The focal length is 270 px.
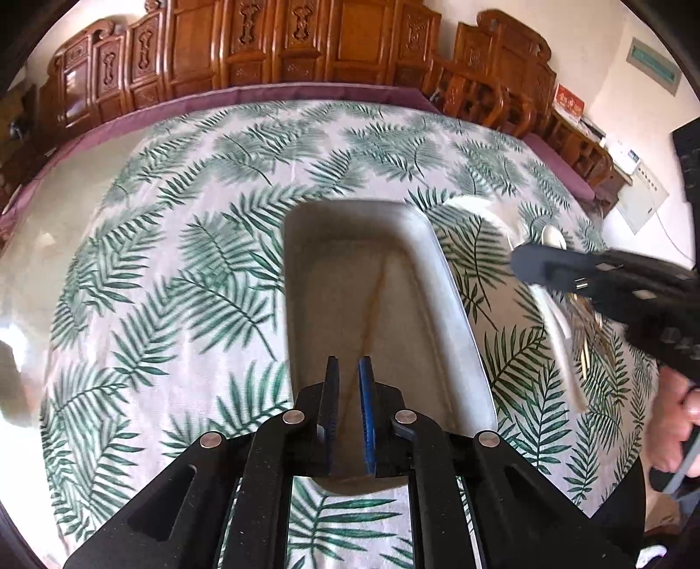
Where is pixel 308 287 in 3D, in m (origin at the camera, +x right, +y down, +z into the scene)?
(-0.035, -0.009, 0.227)

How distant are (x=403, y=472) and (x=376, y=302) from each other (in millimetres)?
171

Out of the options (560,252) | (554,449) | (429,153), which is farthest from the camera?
(429,153)

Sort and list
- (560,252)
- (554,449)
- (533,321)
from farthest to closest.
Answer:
(533,321) → (554,449) → (560,252)

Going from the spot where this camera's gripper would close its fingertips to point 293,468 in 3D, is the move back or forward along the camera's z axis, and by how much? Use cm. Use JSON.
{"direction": "back", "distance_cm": 6.4}

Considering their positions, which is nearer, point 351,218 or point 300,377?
point 300,377

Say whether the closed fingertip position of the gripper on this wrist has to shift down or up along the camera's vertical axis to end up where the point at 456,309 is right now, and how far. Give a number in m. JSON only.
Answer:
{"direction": "up", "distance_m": 0.026}

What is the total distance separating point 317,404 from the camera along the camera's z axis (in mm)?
92

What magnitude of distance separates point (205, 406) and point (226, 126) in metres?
0.447

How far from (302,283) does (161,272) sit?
144 mm

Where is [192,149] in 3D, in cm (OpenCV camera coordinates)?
(-24.8, -23.3, 32.4)

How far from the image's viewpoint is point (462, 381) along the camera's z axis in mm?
184

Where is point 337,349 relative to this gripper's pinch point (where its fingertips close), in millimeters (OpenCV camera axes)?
(-10, 5, 74)

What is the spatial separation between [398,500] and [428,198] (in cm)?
32.8

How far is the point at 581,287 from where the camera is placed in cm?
8.5

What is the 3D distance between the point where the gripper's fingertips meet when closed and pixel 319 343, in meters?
0.077

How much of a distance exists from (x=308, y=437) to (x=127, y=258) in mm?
281

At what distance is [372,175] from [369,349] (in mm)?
235

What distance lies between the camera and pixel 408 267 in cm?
25.2

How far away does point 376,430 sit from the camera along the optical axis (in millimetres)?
80

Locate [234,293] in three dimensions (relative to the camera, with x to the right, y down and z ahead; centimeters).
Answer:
(-9.9, -0.4, 21.6)

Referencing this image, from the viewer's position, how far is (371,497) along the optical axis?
0.499 feet

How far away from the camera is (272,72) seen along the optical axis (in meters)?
0.783

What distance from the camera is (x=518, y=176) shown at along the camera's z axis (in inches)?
16.73

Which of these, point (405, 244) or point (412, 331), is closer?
point (412, 331)

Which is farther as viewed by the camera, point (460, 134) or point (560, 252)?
point (460, 134)

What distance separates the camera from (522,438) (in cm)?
18.3
